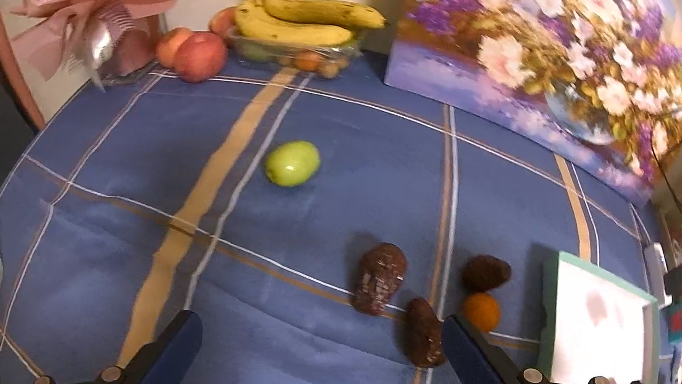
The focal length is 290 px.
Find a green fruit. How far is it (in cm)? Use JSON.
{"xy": [294, 160], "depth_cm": 24.6}
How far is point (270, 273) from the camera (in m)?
0.225
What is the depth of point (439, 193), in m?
0.271
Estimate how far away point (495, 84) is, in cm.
30.1
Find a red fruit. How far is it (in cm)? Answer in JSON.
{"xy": [200, 56], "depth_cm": 31.3}
